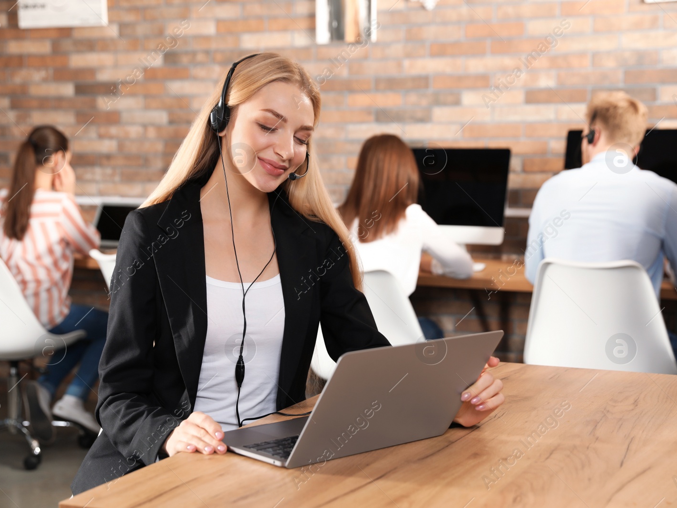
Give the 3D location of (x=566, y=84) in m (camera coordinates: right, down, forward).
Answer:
(1.06, -0.78, 3.33)

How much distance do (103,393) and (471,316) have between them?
8.47ft

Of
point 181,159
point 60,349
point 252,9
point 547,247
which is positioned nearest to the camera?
point 181,159

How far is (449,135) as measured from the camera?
3.52 meters

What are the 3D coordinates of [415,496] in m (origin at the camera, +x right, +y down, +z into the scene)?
(0.09, 0.28, 0.84)

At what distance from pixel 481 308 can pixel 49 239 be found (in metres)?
2.03

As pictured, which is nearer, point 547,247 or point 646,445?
point 646,445

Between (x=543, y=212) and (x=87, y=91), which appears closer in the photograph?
(x=543, y=212)

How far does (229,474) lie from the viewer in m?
0.89

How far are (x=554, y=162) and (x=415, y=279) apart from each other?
3.36 feet

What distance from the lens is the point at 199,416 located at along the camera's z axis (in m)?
1.03

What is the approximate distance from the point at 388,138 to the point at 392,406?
2.15m

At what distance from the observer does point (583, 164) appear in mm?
2978

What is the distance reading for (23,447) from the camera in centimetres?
319

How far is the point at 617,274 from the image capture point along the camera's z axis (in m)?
2.12

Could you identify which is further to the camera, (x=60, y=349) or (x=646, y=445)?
(x=60, y=349)

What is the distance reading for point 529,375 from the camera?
145cm

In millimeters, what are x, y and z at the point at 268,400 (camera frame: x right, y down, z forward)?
(-135, 280, 1377)

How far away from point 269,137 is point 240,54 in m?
2.66

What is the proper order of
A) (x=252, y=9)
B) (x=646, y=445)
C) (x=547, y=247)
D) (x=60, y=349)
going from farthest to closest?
(x=252, y=9)
(x=60, y=349)
(x=547, y=247)
(x=646, y=445)

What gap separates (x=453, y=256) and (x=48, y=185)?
185cm

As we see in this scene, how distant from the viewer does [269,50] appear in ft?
12.5

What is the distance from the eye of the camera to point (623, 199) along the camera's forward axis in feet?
7.90
